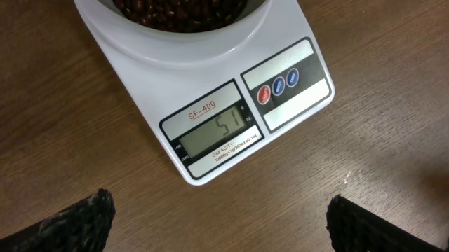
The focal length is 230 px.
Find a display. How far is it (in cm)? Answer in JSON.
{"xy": [226, 123], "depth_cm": 18.1}
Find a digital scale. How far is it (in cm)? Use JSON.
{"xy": [226, 84], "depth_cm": 17.7}
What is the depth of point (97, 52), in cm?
18.0
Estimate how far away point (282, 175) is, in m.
0.21
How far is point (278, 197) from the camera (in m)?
0.21
